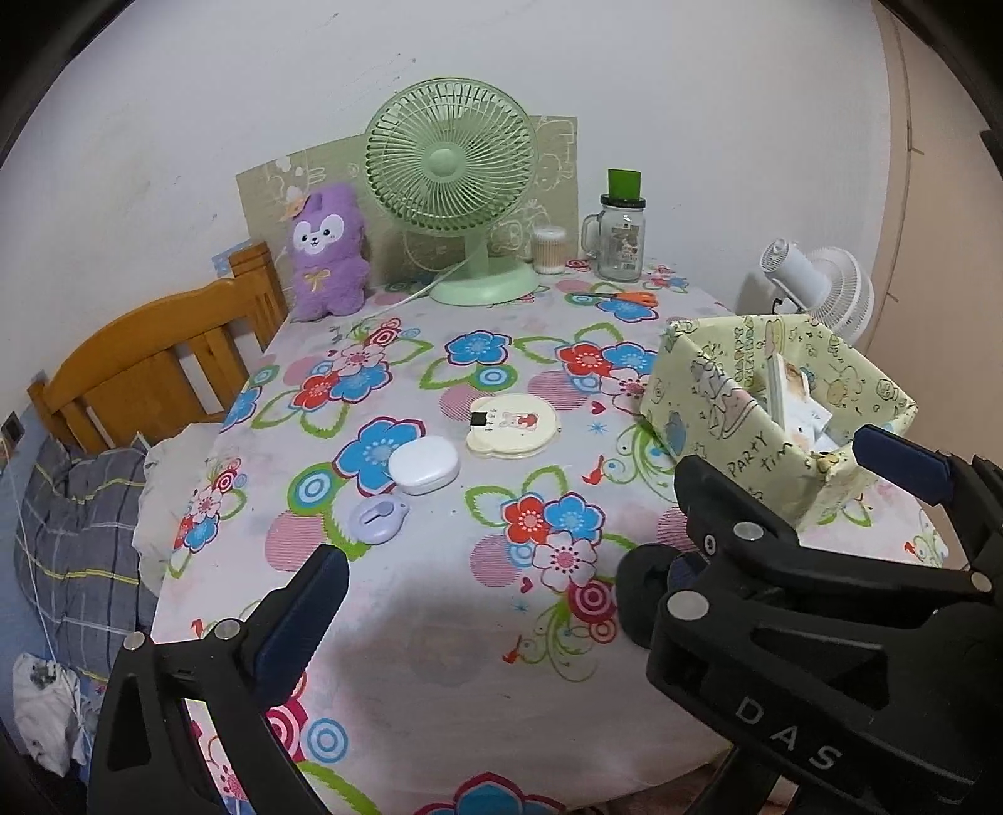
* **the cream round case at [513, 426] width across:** 7 cm
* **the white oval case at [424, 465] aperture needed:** 5 cm
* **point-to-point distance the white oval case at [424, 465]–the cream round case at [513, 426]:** 8 cm
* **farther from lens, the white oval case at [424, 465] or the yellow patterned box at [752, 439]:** The white oval case
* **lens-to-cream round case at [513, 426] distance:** 32 cm
